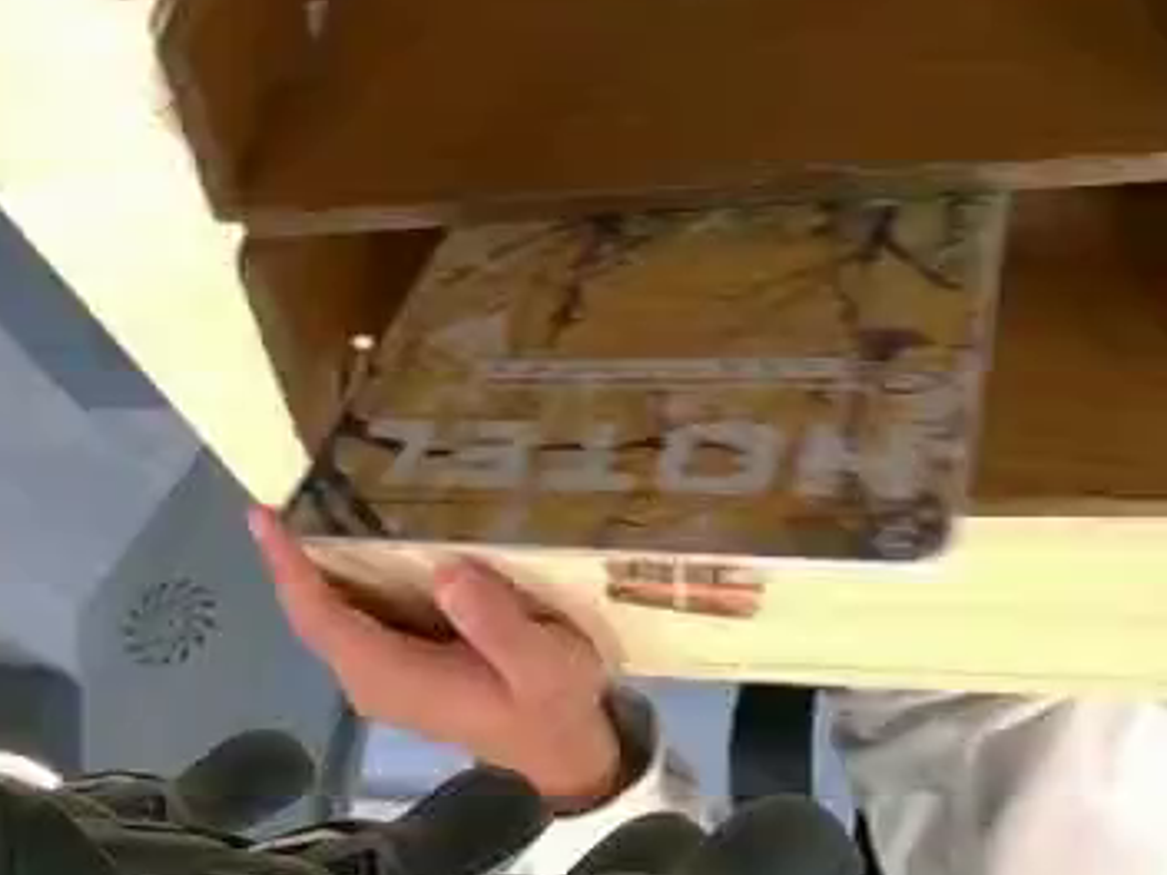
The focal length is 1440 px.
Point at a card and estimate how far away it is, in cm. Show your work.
Position in the image: (651, 379)
Edge pixels: (372, 351), (979, 376)
Size in the image = sqrt((979 - 372)**2 + (376 - 351)**2) = 608 px
Actual size ~ 5.4 cm
Distance = focal length * actual size / size in the image = 1440 * 5.4 / 608 = 12.8 cm
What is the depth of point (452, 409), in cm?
12.5
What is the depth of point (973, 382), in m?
0.11
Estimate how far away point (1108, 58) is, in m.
0.13
